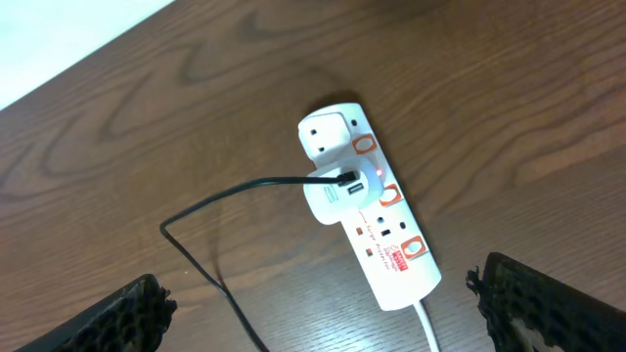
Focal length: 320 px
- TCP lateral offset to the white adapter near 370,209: 5.6 cm to the right
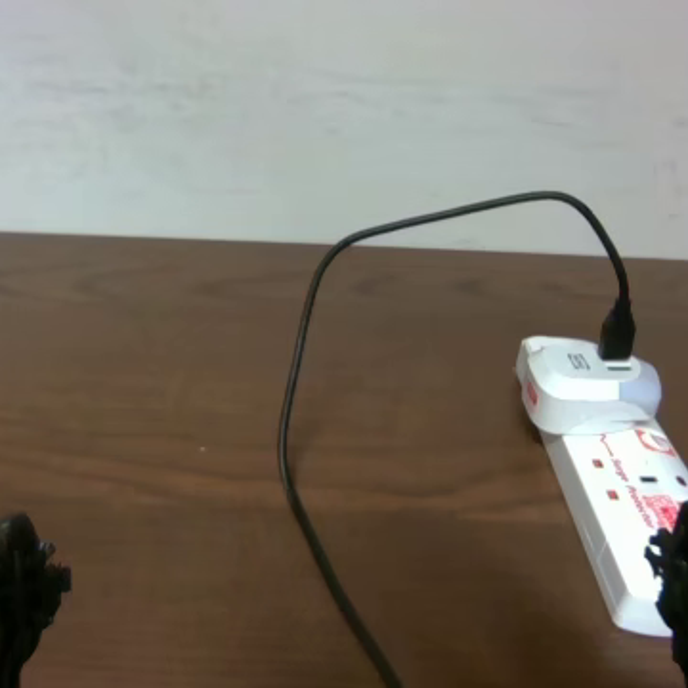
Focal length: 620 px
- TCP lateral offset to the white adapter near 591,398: 13.0 cm to the right
